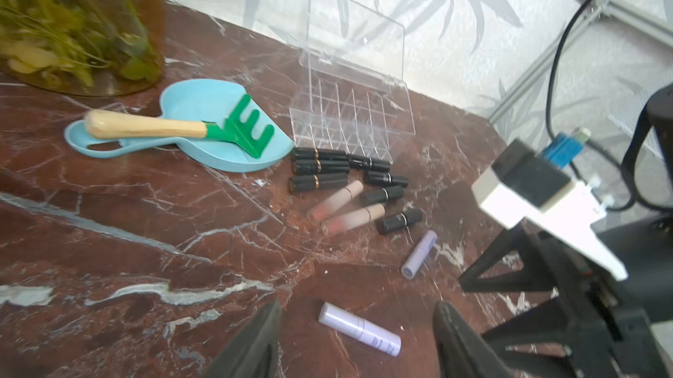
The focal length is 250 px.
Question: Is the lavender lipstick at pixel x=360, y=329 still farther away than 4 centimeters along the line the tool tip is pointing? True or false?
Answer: True

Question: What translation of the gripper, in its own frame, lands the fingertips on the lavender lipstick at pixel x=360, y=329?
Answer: 0.5 centimeters to the right / 13.8 centimeters down / 8.4 centimeters forward

